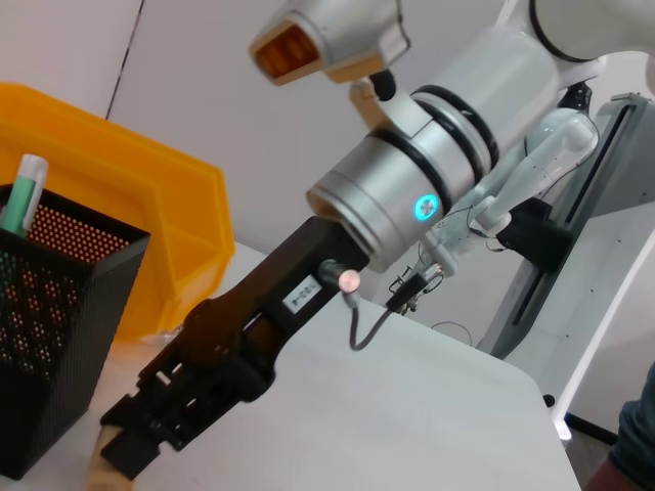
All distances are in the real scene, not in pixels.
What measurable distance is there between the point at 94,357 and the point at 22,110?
296 mm

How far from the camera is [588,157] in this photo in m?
1.884

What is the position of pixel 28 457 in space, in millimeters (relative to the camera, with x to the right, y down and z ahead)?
(-129, 93, 277)

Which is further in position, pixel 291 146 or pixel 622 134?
pixel 622 134

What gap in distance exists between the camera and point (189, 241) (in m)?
0.510

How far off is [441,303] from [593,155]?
2.500 ft

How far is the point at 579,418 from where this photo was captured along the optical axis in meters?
2.800

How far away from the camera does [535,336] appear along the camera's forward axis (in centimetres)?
196.4

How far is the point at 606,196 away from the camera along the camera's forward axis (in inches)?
71.86

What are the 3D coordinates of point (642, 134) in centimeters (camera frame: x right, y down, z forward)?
(90.3, -32.0, 177.1)

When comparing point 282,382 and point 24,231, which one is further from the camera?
point 282,382

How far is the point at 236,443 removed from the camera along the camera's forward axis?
1.222 feet

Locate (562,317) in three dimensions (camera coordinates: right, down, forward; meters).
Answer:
(0.740, 0.214, 1.927)

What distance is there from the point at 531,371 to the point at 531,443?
1.526m

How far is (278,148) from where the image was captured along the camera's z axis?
0.780m

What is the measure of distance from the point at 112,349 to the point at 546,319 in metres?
1.749

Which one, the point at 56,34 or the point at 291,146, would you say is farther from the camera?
the point at 291,146

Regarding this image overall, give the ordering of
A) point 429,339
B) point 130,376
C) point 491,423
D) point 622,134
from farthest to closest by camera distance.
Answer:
point 622,134, point 429,339, point 491,423, point 130,376

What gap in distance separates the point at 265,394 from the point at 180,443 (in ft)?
0.524

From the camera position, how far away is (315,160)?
77.8 cm

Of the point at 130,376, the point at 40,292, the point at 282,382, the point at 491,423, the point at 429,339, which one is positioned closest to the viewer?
the point at 40,292

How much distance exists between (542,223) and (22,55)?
1633 millimetres

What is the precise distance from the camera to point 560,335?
1935 mm
